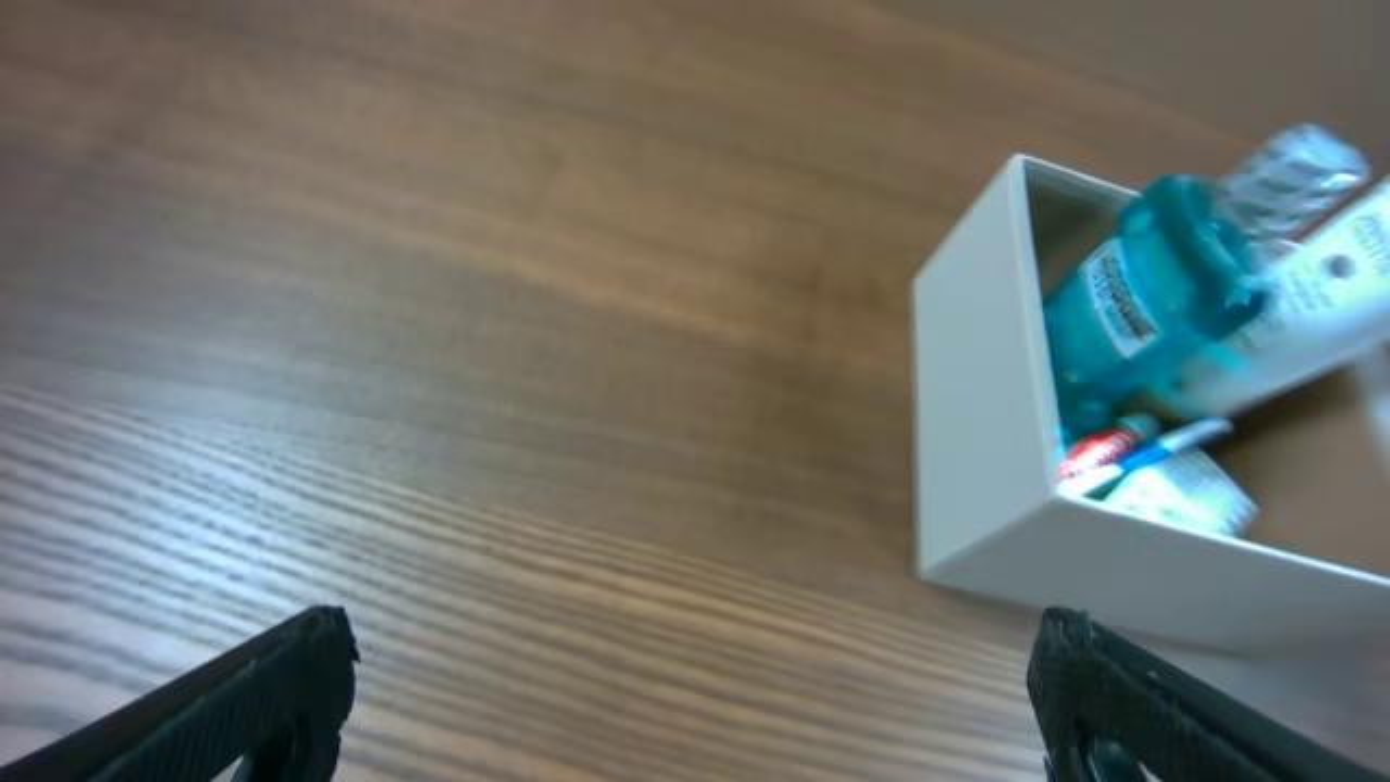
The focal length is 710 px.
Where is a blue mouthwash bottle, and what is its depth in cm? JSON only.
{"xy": [1165, 292], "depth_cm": 29.5}
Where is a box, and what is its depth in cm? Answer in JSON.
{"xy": [1282, 589], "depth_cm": 27.3}
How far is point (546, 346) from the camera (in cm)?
34.4
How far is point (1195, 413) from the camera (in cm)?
36.5
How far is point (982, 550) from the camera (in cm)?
28.6
